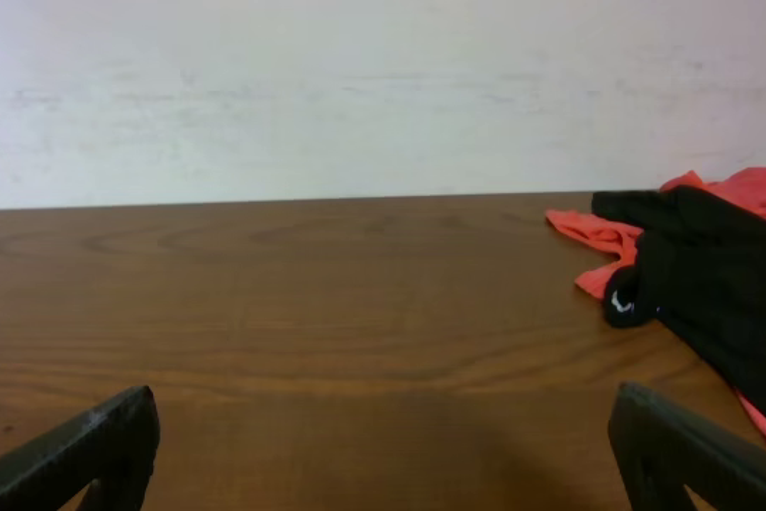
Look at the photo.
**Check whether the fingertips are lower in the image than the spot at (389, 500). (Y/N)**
N

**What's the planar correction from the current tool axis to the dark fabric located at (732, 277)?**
right 28.7 cm, down 10.2 cm

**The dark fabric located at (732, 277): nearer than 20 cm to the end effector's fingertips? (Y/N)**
N

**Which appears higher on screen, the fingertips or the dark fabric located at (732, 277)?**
the dark fabric located at (732, 277)

